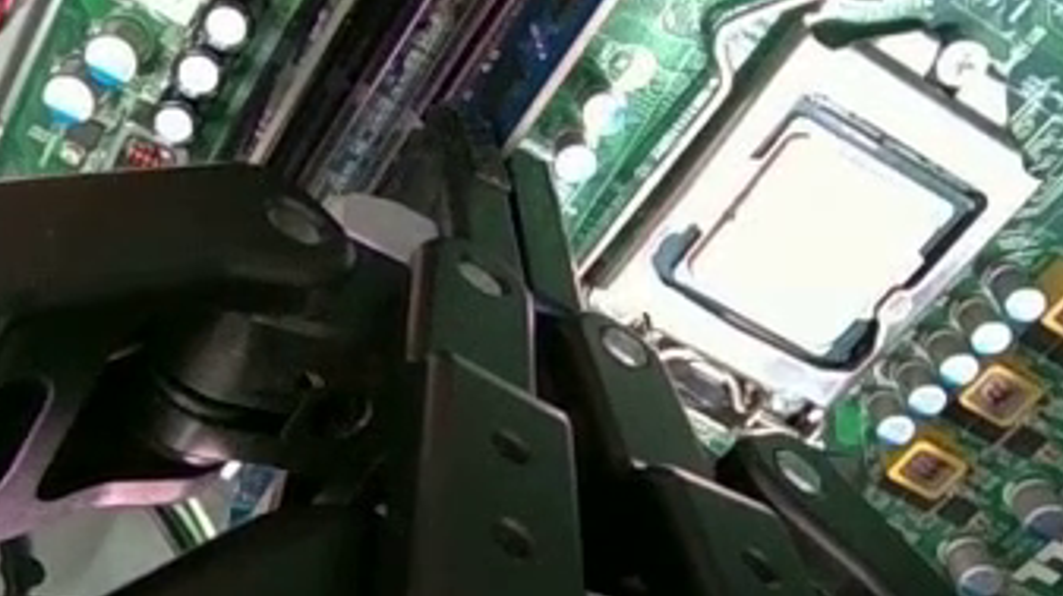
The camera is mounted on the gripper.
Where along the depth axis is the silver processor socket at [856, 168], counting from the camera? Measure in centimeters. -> 18.8 cm.
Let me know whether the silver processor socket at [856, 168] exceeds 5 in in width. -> no
